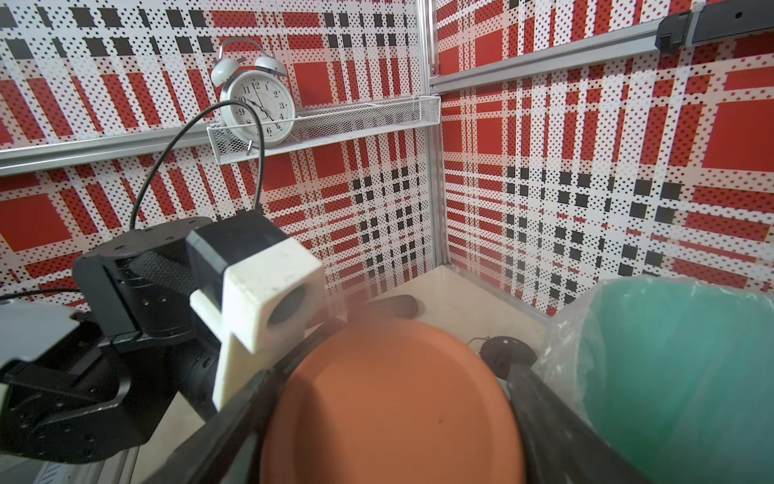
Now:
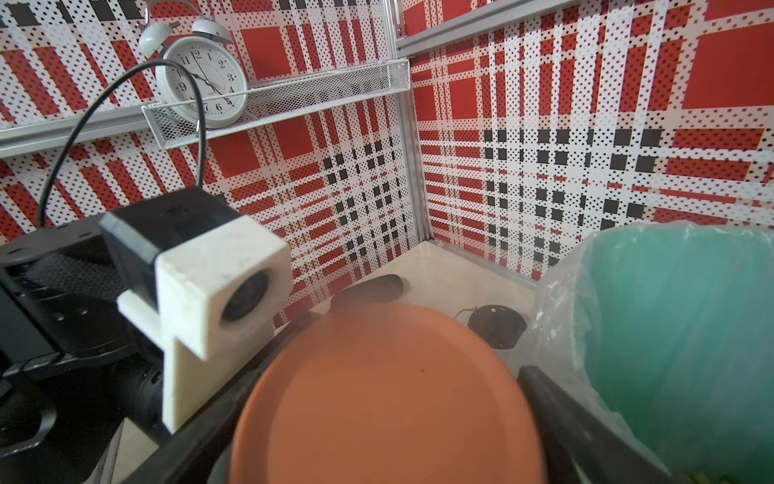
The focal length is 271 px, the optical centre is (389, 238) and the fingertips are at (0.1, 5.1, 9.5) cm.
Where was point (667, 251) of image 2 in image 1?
[674, 305]
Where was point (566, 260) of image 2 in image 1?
[578, 302]
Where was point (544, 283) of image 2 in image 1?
[554, 321]
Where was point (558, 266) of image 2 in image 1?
[570, 306]
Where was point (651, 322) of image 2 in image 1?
[658, 371]
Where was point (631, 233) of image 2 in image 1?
[640, 284]
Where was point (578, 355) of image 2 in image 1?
[579, 390]
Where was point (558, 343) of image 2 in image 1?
[562, 378]
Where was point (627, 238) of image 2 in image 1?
[637, 288]
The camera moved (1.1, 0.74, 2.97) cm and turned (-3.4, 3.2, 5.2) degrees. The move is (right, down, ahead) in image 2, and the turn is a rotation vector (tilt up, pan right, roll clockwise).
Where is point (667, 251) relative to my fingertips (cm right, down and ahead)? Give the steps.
In image 1: (674, 305)
Lens distortion: small
Corrected for the turn = (674, 305) rotated by (3.4, -3.2, -5.2) degrees = (645, 261)
Shift in x = 645 - 667 = -22 px
Pixels from centre = 645 - 389 = 256 px
Depth = (focal length * move right - pixels from centre * move ahead) / shift = (271 * 1.1 - 256 * 2.97) / (-22) = (298.1 - 760.32) / (-22) = -462.22 / (-22) = 21.0 cm
Right of the camera = (x - centre x) * depth / focal length = (667 - 389) * 21.0 / 271 = 21.5 cm
Down from the camera = (y - centre y) * depth / focal length = (251 - 238) * 21.0 / 271 = 1.0 cm
Offset = (right, down, depth) - fingertips = (21.5, 1.0, 21.0) - (0.1, 5.1, 9.5) = (21.4, -4.1, 11.5) cm
Would the fingertips close on that exact spot? no
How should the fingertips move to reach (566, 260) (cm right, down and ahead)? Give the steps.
In image 1: (578, 302)
Lens distortion: small
Corrected for the turn = (578, 302) rotated by (3.4, -3.2, -5.2) degrees = (559, 267)
Shift in x = 559 - 566 = -7 px, too small to triangulate
Estimated depth ~ 21.0 cm
Right of the camera = (x - centre x) * depth / focal length = (566 - 389) * 21.0 / 271 = 13.7 cm
Down from the camera = (y - centre y) * depth / focal length = (260 - 238) * 21.0 / 271 = 1.7 cm
Offset = (right, down, depth) - fingertips = (13.7, 1.7, 21.0) - (0.1, 5.1, 9.5) = (13.6, -3.4, 11.5) cm
Would the fingertips close on that exact spot? no
